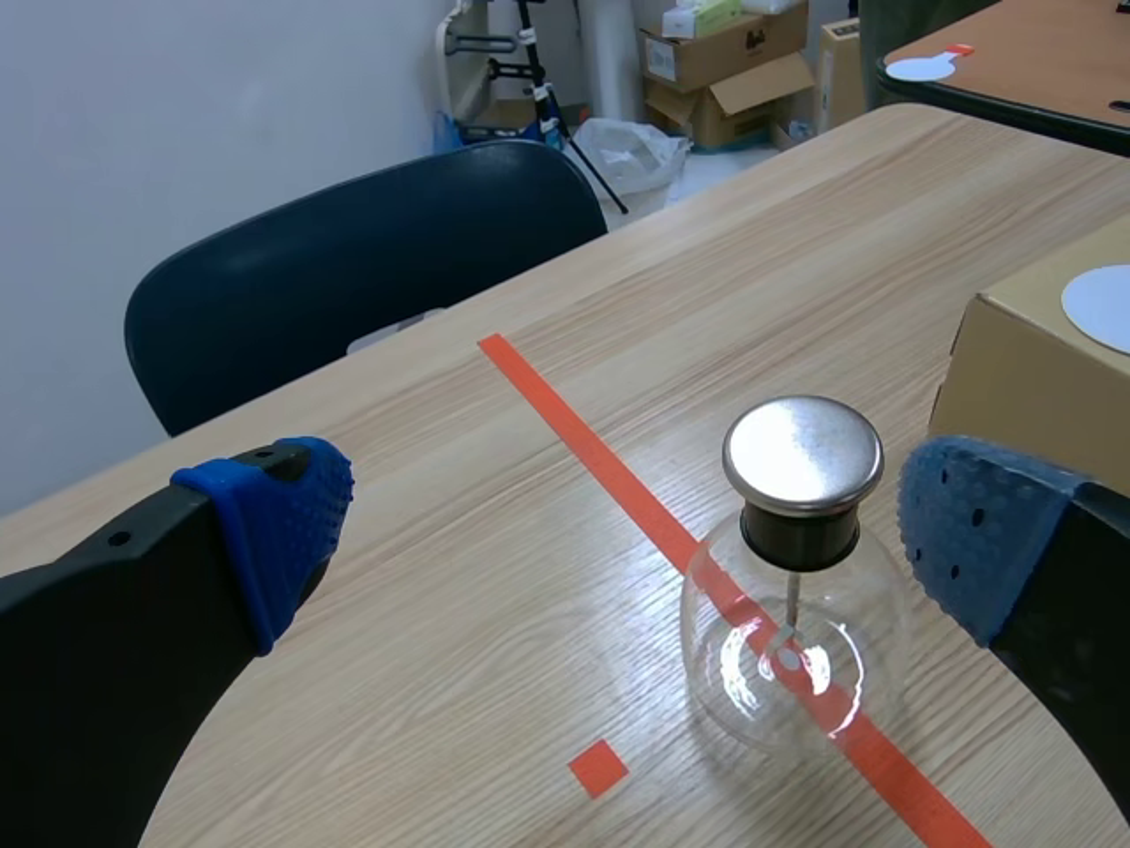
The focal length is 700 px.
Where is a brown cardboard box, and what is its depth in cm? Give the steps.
Location: (689, 66)
Endpoints: (644, 64), (806, 38)
Apparent size = sqrt((806 - 644)**2 + (64 - 38)**2) = 164 px
Physical size ~ 50.6 cm
Depth = focal length * physical size / apparent size = 700 * 50.6 / 164 = 216.0 cm
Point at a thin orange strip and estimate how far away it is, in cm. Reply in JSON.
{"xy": [876, 758], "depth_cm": 29.4}
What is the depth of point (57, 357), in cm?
112.2
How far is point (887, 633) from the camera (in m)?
0.269
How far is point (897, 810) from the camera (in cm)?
27.9
